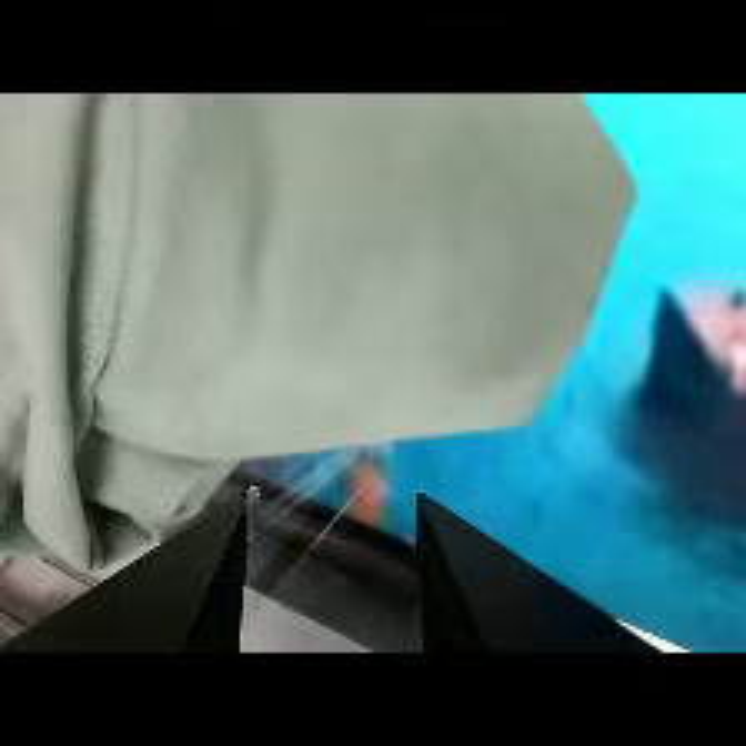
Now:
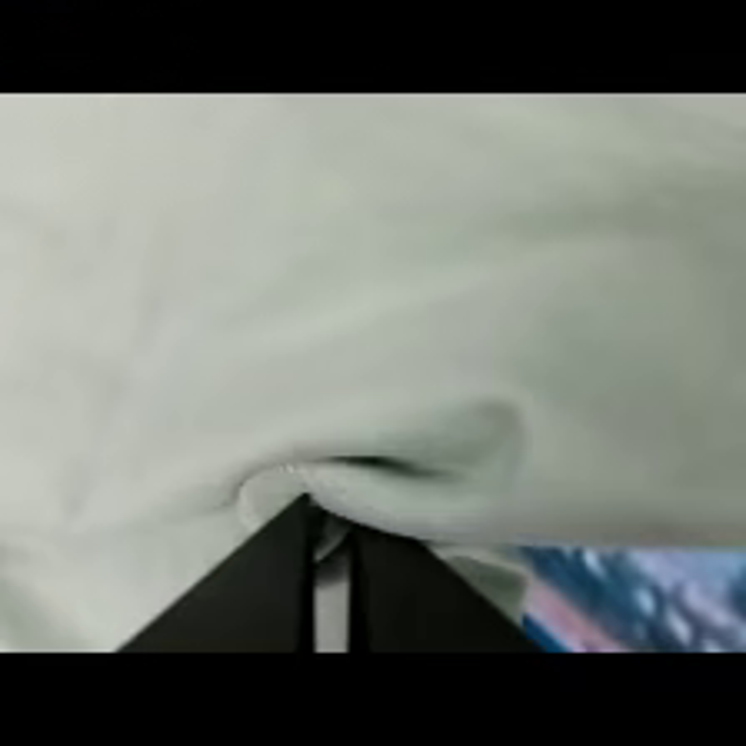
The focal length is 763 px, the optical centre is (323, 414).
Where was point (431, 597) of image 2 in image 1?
on the gripper
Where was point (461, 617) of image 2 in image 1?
on the gripper
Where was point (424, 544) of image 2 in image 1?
on the gripper
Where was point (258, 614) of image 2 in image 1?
on the gripper
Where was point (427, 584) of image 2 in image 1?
on the gripper
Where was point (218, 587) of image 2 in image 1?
on the gripper
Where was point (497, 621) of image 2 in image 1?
on the gripper
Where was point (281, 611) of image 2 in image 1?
on the gripper
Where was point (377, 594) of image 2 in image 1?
on the gripper
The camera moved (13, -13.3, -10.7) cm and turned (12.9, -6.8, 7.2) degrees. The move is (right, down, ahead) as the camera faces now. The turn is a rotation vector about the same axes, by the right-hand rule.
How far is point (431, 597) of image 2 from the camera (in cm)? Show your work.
Same point in image 1: it moves with the camera, so can't triangulate
Estimated depth ≈ 11.4 cm
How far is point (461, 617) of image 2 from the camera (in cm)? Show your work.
Same point in image 1: it moves with the camera, so can't triangulate
Estimated depth ≈ 10.8 cm
